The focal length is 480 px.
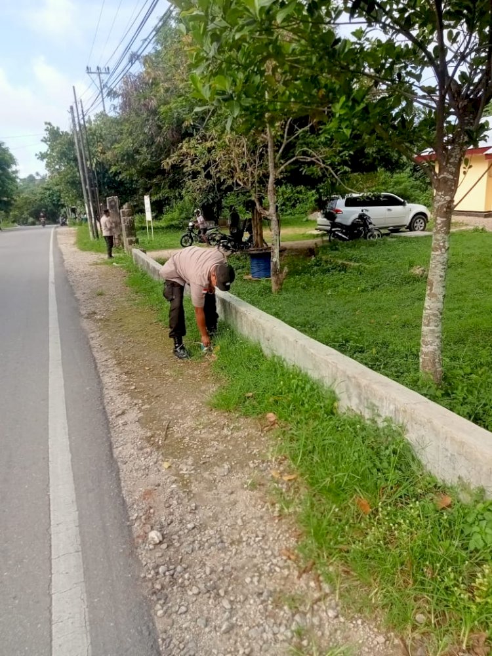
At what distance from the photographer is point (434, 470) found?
2.87m

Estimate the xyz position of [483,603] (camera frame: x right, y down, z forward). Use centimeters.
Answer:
(105, 121, 211)

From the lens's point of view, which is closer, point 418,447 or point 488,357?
point 418,447

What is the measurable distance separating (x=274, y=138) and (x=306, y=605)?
742cm

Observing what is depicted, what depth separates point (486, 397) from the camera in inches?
139

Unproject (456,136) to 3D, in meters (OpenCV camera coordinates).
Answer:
(1.50, -1.37, 3.44)

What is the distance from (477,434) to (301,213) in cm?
1006

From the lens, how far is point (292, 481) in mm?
3240

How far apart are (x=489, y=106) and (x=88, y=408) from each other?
455cm

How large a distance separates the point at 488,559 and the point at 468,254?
9.71 m

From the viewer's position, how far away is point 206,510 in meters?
3.08

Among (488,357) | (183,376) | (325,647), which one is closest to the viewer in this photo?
(325,647)

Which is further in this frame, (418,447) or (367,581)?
(418,447)

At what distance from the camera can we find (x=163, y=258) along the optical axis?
14414 mm

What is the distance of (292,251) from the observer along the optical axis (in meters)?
14.3

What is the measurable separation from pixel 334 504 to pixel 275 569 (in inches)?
20.8

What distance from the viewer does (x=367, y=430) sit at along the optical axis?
3.34 metres

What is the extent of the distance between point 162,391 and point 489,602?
3439 millimetres

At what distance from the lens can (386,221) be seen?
18.7 meters

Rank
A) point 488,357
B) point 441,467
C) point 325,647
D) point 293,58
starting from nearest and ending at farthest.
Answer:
point 325,647, point 441,467, point 293,58, point 488,357

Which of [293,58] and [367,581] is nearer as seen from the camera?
[367,581]

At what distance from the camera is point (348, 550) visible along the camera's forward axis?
2.56 meters

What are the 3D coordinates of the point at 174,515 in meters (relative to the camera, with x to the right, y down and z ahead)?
(-0.45, 1.19, 3.05)
